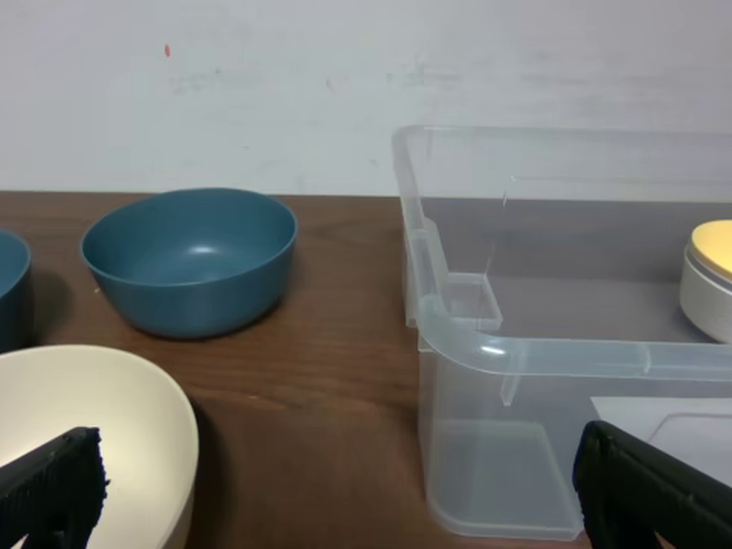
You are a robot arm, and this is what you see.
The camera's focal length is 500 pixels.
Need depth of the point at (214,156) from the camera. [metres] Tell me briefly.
Roughly 0.58m.
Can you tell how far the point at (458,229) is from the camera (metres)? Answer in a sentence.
The camera is 0.42m from the point at (458,229).
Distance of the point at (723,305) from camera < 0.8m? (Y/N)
Y
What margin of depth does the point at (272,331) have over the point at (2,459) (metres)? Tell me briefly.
0.13m farther.
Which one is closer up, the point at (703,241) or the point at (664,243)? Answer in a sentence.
The point at (703,241) is in front.
